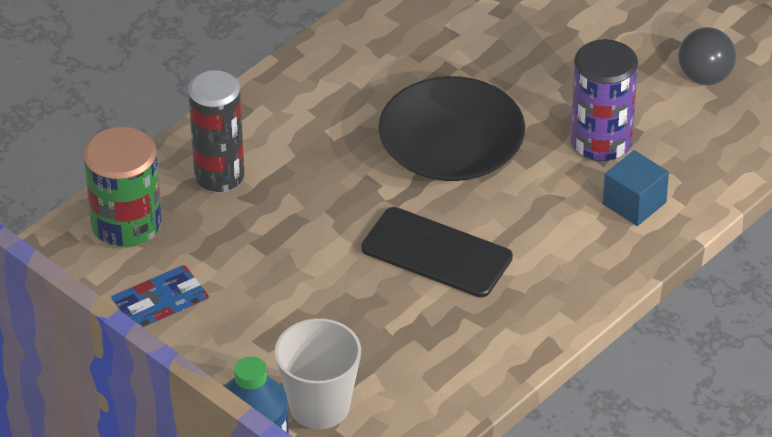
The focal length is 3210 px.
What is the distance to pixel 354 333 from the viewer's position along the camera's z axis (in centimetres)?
312.3

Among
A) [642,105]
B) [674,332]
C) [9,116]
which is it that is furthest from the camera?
[9,116]

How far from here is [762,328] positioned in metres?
4.485

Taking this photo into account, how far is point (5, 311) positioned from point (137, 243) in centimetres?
22.4

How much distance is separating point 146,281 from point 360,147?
11.46 inches

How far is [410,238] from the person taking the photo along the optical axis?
3.314 meters

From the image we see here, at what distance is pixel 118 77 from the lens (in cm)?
484.2

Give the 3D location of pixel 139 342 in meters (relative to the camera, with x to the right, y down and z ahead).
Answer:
(-0.228, 0.115, 2.971)

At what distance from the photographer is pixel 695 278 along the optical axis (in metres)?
4.551

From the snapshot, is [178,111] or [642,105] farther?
[178,111]

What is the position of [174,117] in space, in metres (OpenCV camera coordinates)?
(-0.315, -0.150, 4.782)

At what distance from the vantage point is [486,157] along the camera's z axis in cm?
340.1

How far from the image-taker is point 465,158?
3400 mm

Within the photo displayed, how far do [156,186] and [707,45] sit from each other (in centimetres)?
61.8

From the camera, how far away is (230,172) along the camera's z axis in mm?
3351

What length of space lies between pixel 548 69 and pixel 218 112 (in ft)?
1.355
